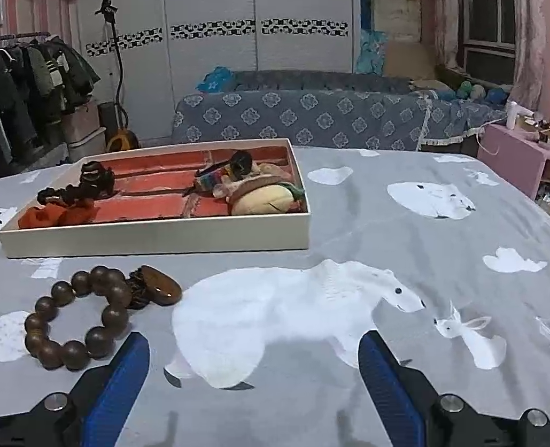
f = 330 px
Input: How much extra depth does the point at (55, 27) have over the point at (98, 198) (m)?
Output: 1.97 meters
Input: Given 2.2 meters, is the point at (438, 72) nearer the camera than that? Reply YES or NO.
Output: NO
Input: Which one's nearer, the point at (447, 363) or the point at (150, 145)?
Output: the point at (447, 363)
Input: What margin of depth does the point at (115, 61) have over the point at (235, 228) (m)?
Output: 2.72 meters
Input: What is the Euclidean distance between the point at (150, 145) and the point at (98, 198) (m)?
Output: 3.25 meters
